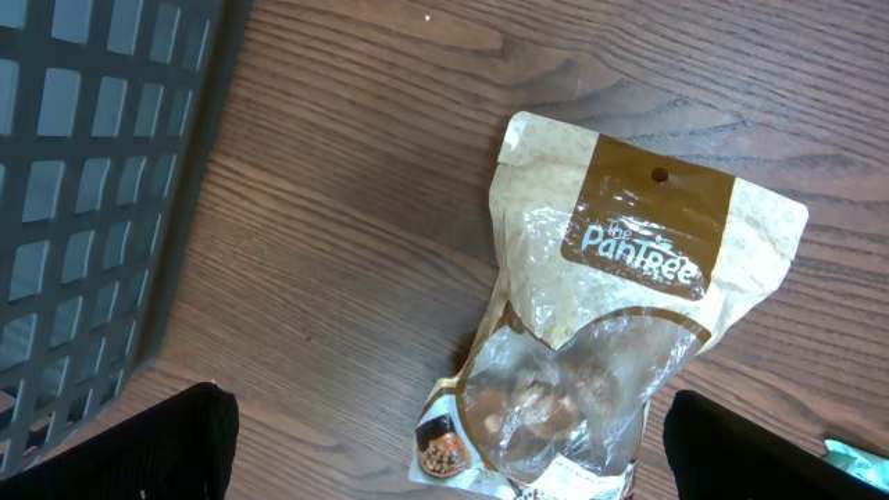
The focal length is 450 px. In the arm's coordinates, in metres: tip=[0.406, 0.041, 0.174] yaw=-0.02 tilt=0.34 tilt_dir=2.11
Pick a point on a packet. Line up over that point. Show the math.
Packet: at (646, 243)
Spot straight below the gripper: (498, 261)
Error right in the picture: about 0.072 m
Error up in the picture: about 0.016 m
Picture right, in the arm's axes = (cos(yaw), sin(yaw)) = (cos(-0.02), sin(-0.02)) = (1.000, -0.020)
Picture up, in the arm's axes = (-sin(yaw), cos(yaw)) = (0.020, 1.000)
Move = error right * picture right + error up * picture up = 0.072 * (1.000, -0.020) + 0.016 * (0.020, 1.000) = (0.072, 0.015) m
New position = tip + move = (0.406, 0.041) + (0.072, 0.015) = (0.478, 0.056) m
Length of the move = sqrt(0.072^2 + 0.015^2) = 0.074 m
Lined up to begin with (within 0.02 m)? 0.074 >= 0.02, so no
